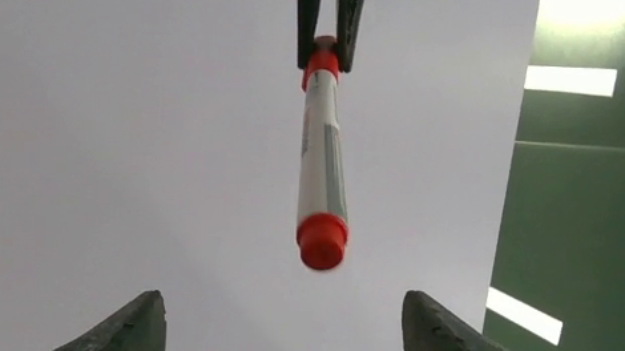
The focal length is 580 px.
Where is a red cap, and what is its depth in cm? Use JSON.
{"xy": [322, 232], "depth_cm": 11.5}
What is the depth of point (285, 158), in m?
0.712
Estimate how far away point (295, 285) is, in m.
0.762
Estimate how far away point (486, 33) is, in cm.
76.8
